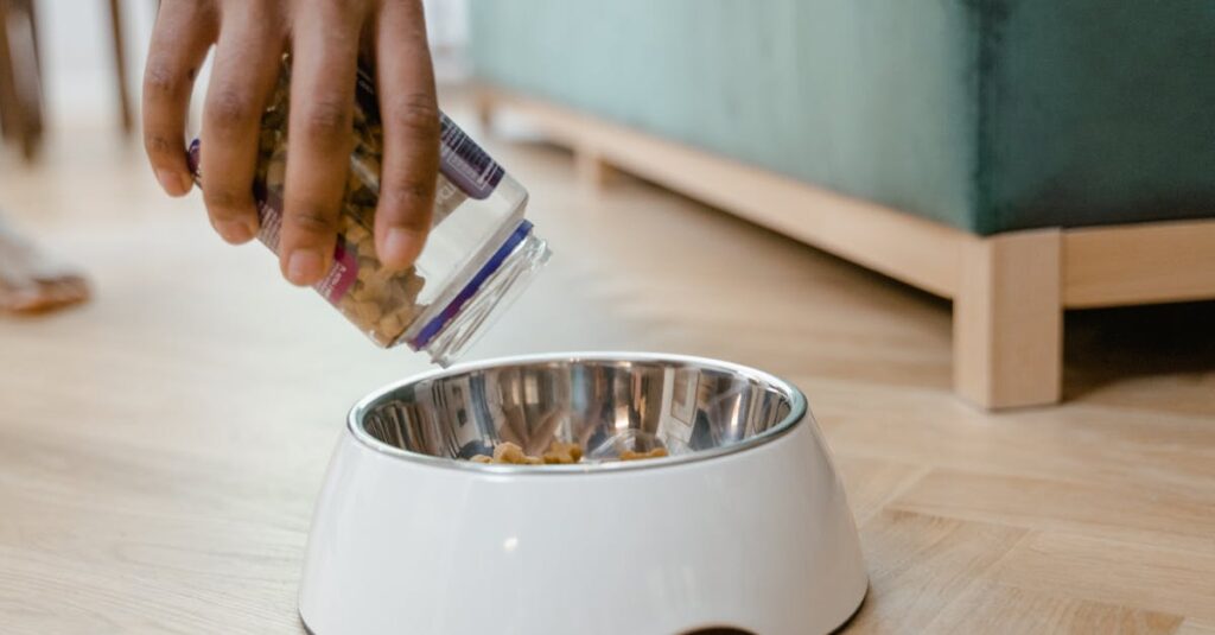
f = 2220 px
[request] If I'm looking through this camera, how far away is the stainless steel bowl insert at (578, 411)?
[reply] Approx. 98.0 centimetres.
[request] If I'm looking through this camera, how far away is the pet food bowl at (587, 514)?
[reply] Approx. 79.4 centimetres.
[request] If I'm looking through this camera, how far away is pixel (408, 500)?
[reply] Approx. 81.6 centimetres.
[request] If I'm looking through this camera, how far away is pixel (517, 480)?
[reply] Approx. 79.8 centimetres.
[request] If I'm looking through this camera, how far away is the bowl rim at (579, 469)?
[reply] Approx. 79.8 centimetres.
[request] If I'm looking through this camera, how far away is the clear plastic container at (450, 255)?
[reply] Approx. 84.8 centimetres.
